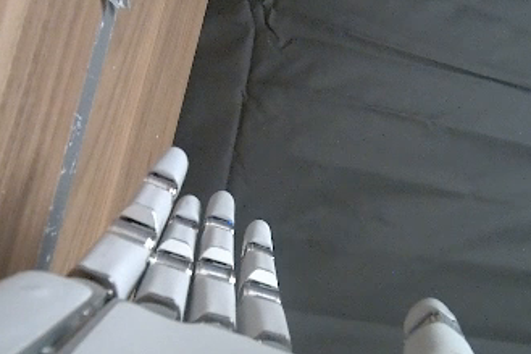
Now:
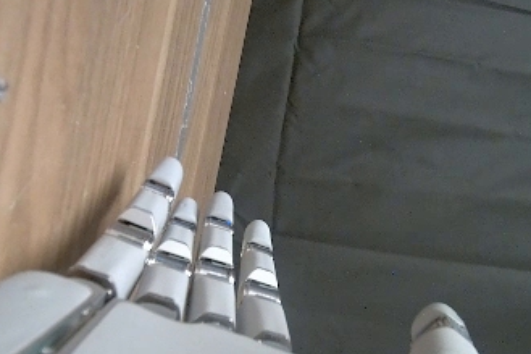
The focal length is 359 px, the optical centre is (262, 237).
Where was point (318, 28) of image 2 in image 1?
[268, 76]
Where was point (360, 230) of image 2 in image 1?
[314, 293]
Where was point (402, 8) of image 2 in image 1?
[354, 63]
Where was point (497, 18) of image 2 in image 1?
[449, 79]
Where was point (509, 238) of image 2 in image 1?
[471, 303]
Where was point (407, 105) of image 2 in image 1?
[361, 160]
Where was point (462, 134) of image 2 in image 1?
[419, 192]
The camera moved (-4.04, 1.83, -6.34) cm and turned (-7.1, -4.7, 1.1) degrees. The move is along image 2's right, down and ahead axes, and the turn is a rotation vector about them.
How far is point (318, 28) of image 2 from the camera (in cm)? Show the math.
Same point in image 1: (268, 76)
Lens distortion: small, but non-square pixels can throw off triangulation
Depth: about 54.6 cm
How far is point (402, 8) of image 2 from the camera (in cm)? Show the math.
Same point in image 1: (354, 63)
Lens distortion: small, but non-square pixels can throw off triangulation
Depth: about 54.9 cm
